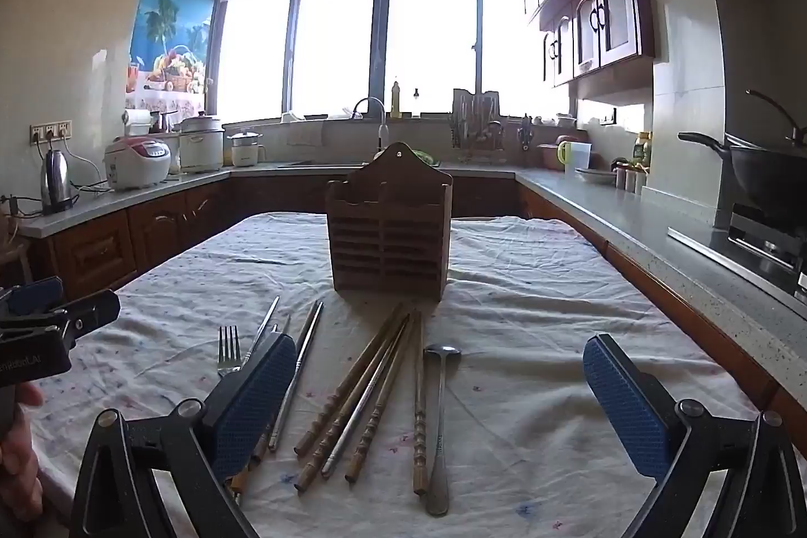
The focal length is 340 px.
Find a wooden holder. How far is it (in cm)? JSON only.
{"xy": [389, 213], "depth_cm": 39.3}
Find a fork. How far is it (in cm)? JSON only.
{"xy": [228, 334], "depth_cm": 29.5}
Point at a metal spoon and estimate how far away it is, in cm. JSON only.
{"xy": [438, 488], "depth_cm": 16.2}
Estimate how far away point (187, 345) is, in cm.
26.2
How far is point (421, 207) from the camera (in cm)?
38.8
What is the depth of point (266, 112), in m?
2.126
